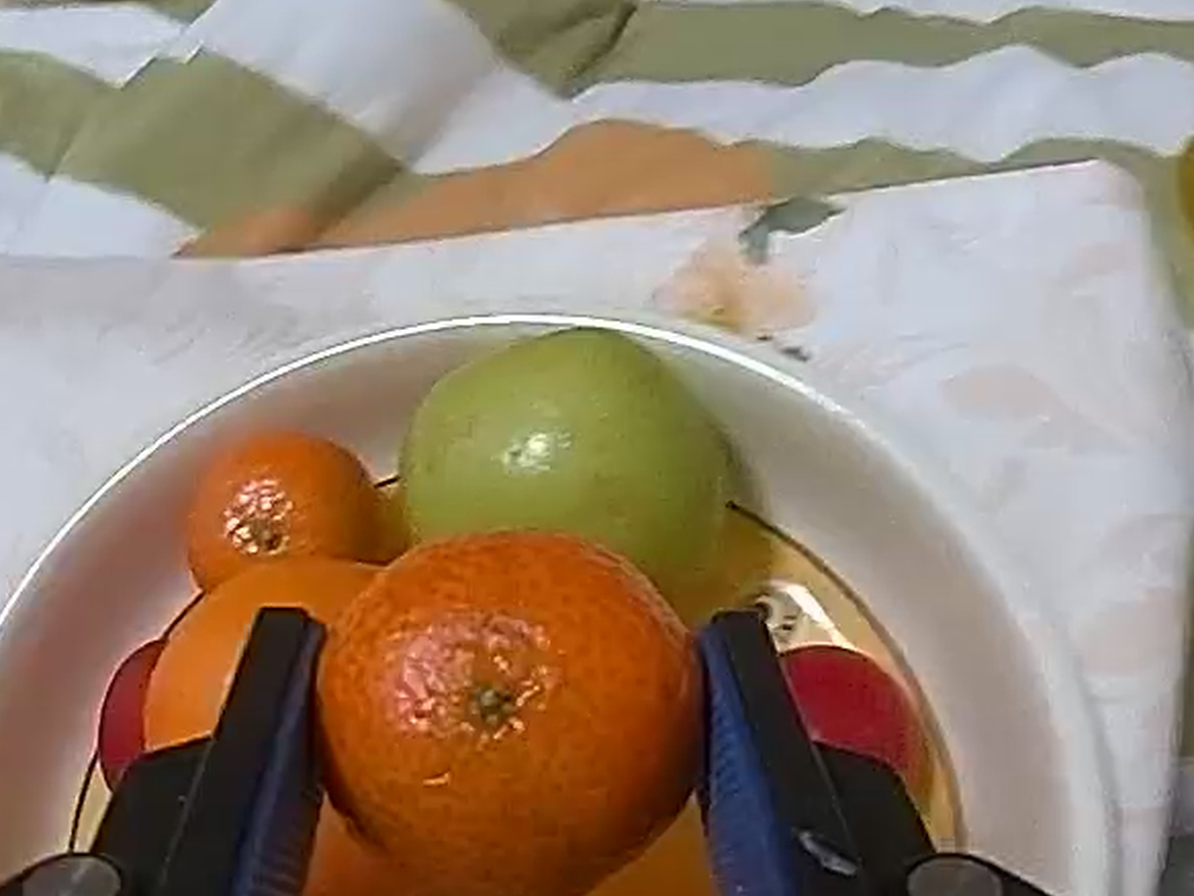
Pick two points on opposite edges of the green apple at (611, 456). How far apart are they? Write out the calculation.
Physical size: about 5.2 cm
Endpoints: (415, 412), (727, 482)
Apparent size = sqrt((727 - 415)^2 + (482 - 412)^2) = 320 px
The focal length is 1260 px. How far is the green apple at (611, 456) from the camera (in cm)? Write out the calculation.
Depth = focal length * physical size / apparent size = 1260 * 5.2 / 320 = 20.5 cm
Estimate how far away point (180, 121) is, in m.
0.517
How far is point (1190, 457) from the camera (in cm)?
21.4
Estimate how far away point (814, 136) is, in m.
0.473
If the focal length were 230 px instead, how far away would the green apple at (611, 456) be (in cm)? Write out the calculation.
Depth = focal length * physical size / apparent size = 230 * 5.2 / 320 = 3.7 cm
